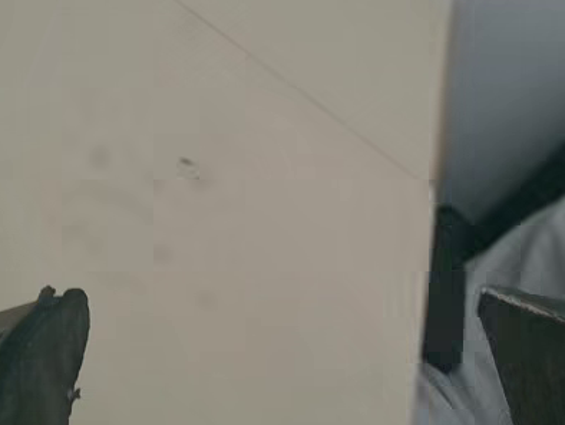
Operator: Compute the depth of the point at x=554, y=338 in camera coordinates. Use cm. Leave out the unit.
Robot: 7.9
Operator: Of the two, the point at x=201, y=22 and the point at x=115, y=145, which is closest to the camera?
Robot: point at x=115, y=145
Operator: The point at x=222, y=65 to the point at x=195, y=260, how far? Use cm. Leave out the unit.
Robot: 14.2
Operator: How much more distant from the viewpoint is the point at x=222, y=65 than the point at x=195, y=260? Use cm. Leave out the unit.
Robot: 9.7
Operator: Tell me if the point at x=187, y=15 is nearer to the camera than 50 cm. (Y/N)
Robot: Y
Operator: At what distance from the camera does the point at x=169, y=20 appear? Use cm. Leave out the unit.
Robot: 32.1
